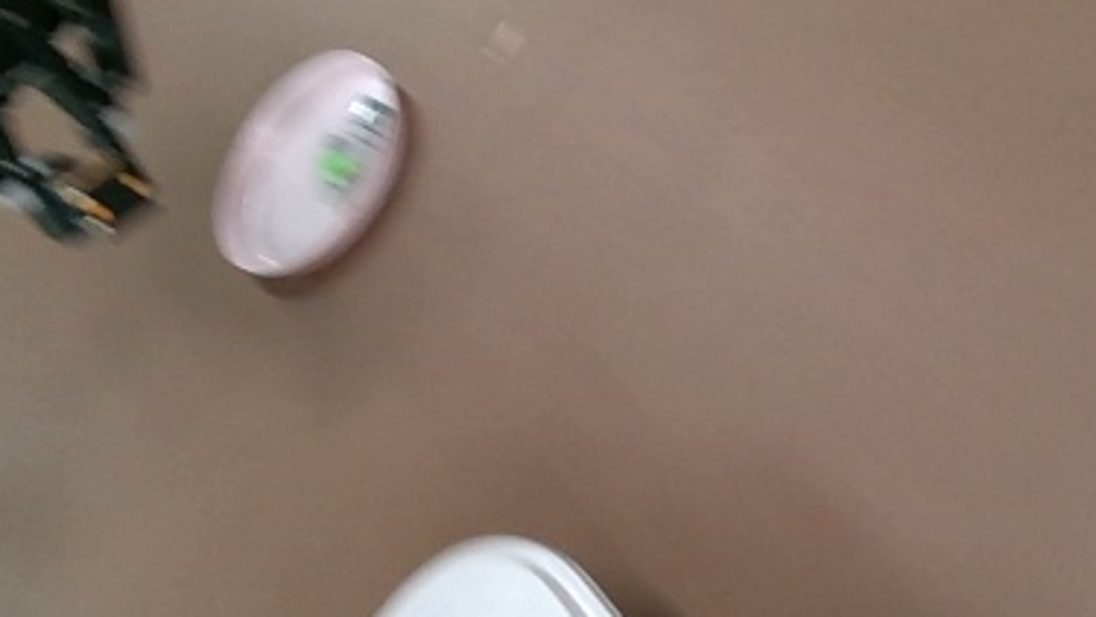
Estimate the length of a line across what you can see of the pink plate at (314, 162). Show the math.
Actual size ≈ 18.3 cm
Edge pixels: (258, 274), (365, 59)
Size in the image = √((365 − 258)² + (274 − 59)²) = 240 px
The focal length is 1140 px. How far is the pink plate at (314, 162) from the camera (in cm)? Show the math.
Distance from the camera = focal length × actual size ÷ size in the image = 1140 × 18.3 ÷ 240 = 86.9 cm
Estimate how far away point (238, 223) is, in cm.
87.5
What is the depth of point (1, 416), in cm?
100.3
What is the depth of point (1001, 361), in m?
0.506
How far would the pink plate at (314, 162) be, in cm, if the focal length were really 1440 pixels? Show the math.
Distance from the camera = focal length × actual size ÷ size in the image = 1440 × 18.3 ÷ 240 = 109.8 cm
